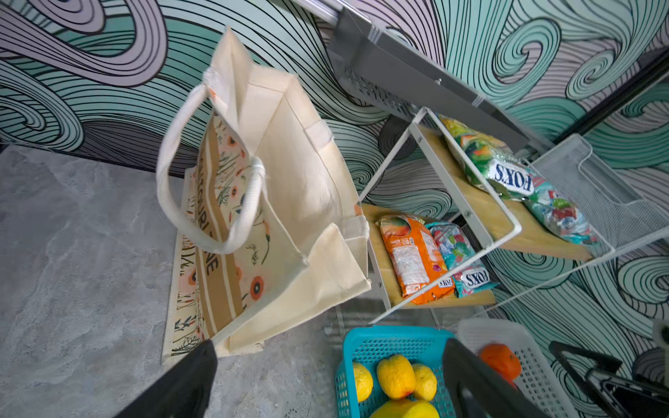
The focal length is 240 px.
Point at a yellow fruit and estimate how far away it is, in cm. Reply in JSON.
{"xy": [395, 375], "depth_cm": 41.0}
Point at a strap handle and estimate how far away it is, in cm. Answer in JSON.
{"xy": [240, 228], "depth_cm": 20.6}
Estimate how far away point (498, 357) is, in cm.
54.3
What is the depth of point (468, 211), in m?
0.261
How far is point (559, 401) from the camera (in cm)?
49.4
